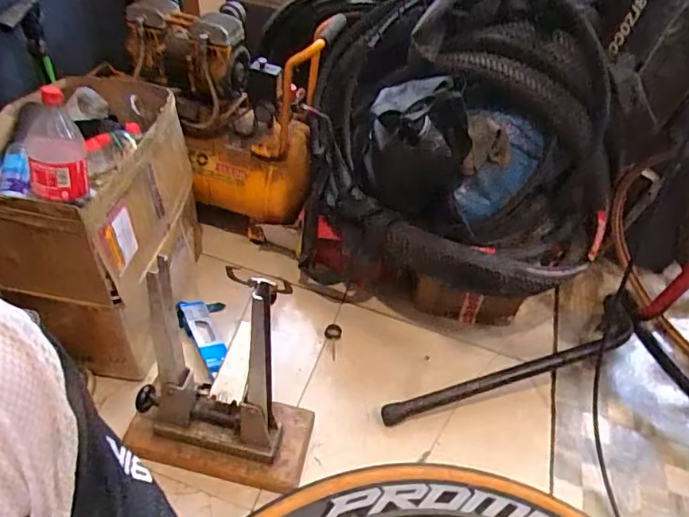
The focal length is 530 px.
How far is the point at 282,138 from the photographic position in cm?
134.8

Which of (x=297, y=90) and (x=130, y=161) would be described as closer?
(x=130, y=161)

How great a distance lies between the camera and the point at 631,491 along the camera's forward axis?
118.0 cm

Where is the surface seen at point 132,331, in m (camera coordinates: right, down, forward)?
(-0.439, 0.151, 1.090)

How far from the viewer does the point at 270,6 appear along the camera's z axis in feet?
4.857

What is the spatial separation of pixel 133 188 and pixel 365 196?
525mm

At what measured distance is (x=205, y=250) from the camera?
1515 millimetres

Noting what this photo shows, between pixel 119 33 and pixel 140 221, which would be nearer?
pixel 140 221

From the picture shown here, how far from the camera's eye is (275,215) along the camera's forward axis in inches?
55.90

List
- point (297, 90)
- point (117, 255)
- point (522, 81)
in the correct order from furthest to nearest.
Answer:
point (297, 90) → point (522, 81) → point (117, 255)

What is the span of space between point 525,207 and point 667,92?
0.397 m

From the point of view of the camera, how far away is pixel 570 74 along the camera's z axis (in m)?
1.175

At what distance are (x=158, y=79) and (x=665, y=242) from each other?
1.503 meters

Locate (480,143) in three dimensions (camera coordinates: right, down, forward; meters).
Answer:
(0.319, -0.269, 1.233)

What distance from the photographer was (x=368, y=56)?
53.25 inches

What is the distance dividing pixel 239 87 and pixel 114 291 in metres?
0.624

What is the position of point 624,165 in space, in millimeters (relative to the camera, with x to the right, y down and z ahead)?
(696, -231, 1312)

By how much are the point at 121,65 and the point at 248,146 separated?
38.0 centimetres

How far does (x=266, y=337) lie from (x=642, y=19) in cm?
114.7

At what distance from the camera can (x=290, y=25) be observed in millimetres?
1464

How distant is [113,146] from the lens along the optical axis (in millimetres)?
1043

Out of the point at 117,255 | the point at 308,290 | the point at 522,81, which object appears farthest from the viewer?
the point at 308,290

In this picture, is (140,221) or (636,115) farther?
(636,115)
